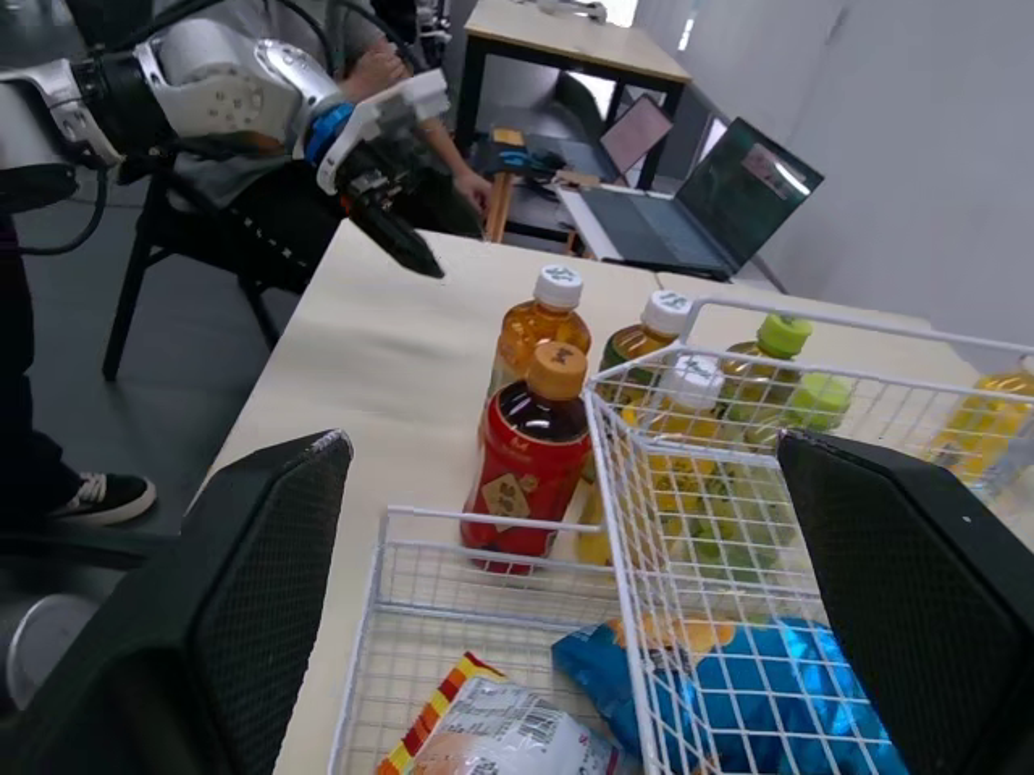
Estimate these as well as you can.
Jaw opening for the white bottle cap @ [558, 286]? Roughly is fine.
Looks like 1 inch.
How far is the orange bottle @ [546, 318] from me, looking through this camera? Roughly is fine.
Around 16 inches.
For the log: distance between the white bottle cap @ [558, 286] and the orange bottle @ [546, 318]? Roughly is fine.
1 inch or so.
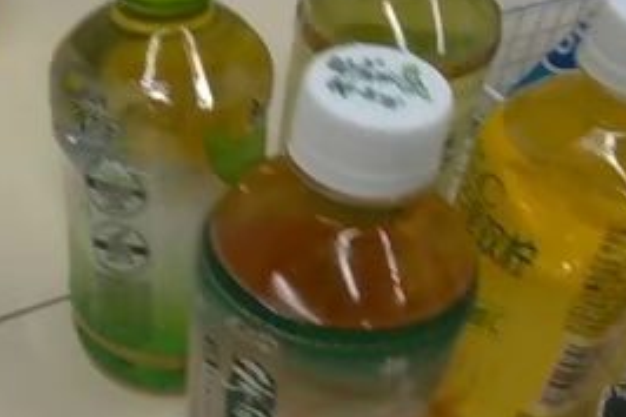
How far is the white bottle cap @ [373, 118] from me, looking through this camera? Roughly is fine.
Around 7 inches.
